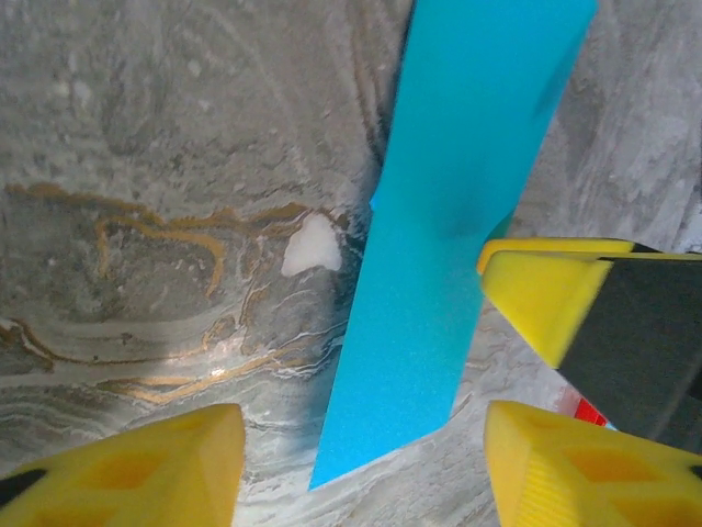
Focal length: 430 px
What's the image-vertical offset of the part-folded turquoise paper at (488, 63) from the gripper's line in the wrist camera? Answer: Up: 0.071 metres
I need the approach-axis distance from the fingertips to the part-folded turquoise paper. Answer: Approx. 0.098 metres
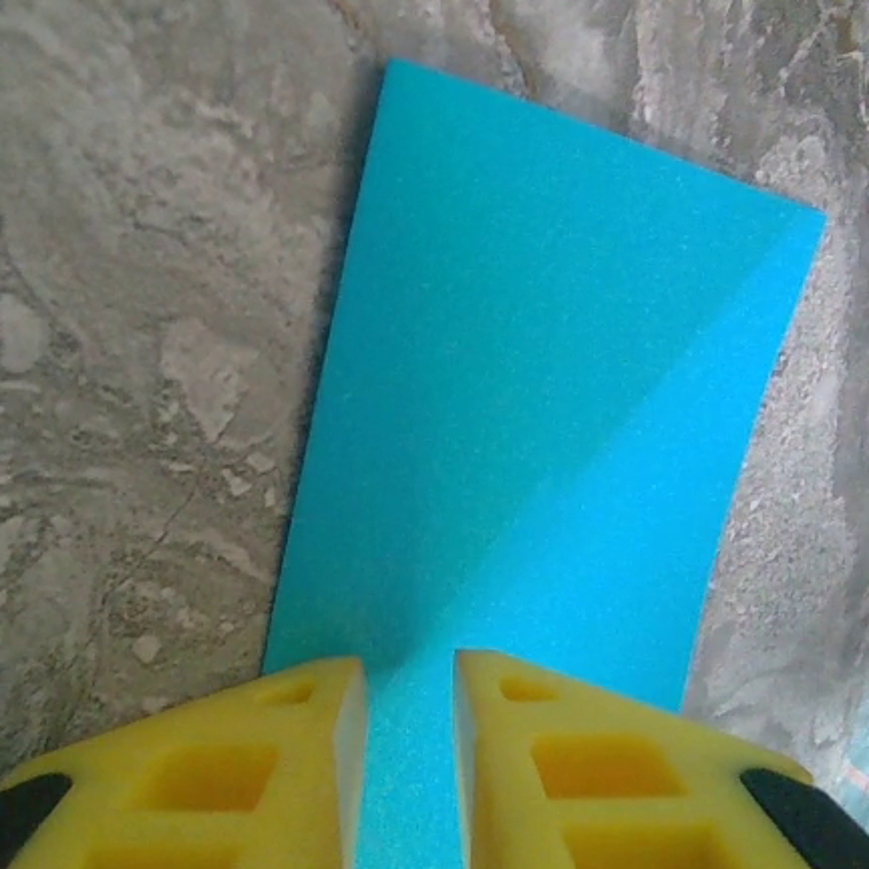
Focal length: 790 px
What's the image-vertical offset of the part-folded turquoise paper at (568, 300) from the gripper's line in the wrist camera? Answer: Up: 0.041 metres
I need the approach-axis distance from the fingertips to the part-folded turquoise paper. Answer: Approx. 0.022 metres
